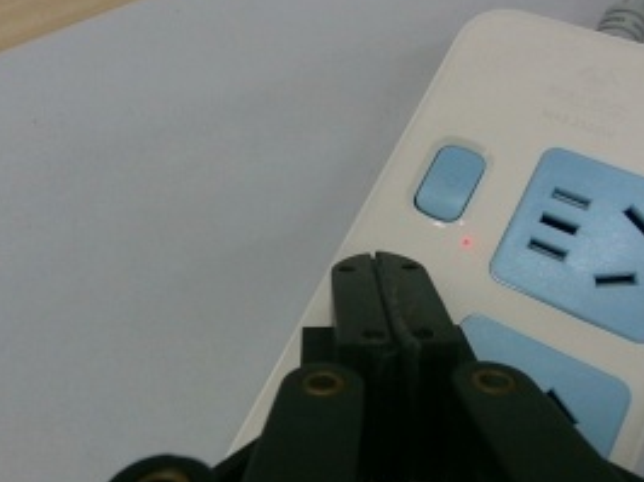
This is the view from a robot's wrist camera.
With pixel x growing to the right, is the x of the blue switch minus the x of the power strip negative or positive?
Negative
If the gripper were lined up over the power strip but meant to reach the blue switch, which way should it shift in the image, right or left?
Left
